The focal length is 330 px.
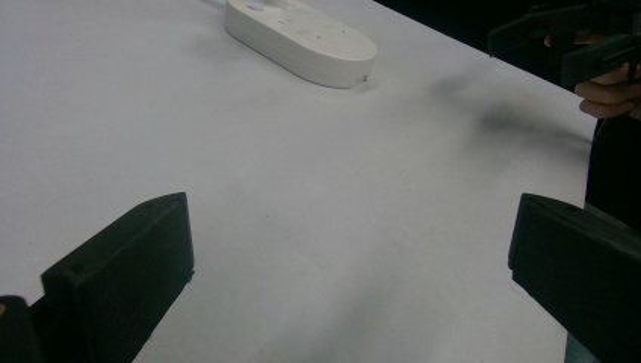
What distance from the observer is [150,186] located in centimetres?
18.4

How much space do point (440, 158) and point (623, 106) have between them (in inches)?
7.30

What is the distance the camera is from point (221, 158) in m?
0.214

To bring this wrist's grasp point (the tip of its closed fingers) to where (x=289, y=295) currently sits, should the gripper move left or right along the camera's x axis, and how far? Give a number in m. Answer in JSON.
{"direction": "left", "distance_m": 0.025}

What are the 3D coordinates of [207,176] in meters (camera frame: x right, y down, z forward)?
(-0.069, -0.003, 0.200)

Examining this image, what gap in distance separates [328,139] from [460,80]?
252 mm

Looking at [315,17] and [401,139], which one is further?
[315,17]

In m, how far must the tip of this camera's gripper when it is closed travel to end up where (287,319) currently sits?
0.072

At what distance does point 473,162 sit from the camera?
11.28 inches

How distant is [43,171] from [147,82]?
0.349 ft

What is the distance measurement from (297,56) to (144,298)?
0.277 meters

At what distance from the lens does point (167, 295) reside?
74 mm

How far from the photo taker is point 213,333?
5.48 inches

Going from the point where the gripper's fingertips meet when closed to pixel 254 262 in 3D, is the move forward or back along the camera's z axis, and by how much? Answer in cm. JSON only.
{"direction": "forward", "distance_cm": 5.4}

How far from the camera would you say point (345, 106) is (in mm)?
299

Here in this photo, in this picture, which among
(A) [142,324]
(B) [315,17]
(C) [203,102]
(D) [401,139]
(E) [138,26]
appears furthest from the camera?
(B) [315,17]

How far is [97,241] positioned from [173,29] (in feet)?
1.064

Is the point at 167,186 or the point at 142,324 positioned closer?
the point at 142,324

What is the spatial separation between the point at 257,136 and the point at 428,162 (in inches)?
5.45

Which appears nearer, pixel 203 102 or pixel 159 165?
pixel 159 165

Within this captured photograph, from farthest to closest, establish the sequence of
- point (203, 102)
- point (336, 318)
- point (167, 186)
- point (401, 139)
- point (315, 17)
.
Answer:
1. point (315, 17)
2. point (401, 139)
3. point (203, 102)
4. point (167, 186)
5. point (336, 318)

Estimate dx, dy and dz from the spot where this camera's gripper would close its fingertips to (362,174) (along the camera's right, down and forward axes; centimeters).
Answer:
(2.0, -1.3, 12.4)

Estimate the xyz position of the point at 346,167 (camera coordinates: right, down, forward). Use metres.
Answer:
(0.019, -0.011, 0.239)

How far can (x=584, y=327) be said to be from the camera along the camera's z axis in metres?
0.068

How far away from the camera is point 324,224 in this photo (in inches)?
7.71

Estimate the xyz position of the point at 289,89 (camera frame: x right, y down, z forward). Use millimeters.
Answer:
(-28, -82, 295)

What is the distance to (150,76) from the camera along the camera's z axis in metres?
0.259
